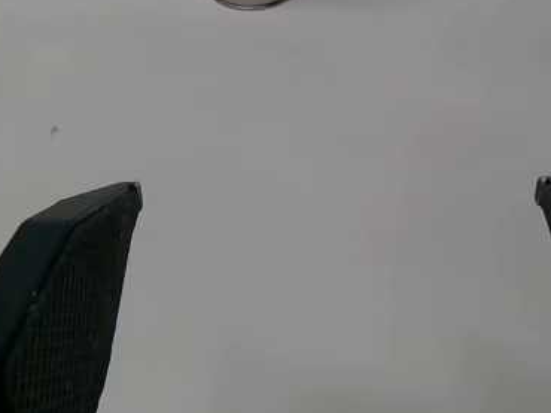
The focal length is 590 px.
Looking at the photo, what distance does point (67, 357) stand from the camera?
0.07 meters

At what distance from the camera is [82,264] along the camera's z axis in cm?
7.8

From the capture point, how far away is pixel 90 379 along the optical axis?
80 millimetres

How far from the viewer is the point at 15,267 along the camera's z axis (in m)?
0.07

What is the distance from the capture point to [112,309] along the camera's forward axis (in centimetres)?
9.0

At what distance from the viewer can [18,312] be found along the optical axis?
2.54 inches
